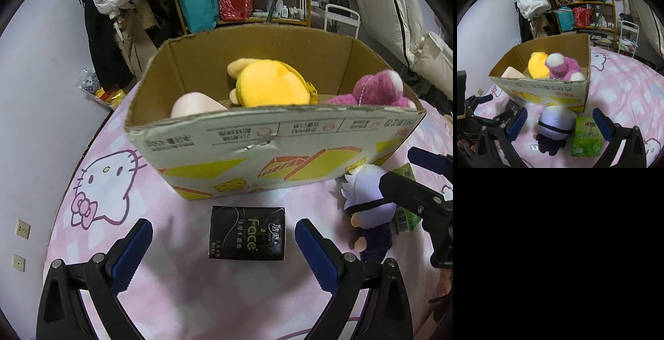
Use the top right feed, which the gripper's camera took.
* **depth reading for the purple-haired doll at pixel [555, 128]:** 4.5 inches
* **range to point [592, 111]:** 6.1 inches
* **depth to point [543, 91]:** 4.5 inches
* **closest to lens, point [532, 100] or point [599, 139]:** Point [599, 139]
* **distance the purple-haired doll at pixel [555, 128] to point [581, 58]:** 7.2 inches
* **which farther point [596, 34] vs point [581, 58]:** Point [596, 34]
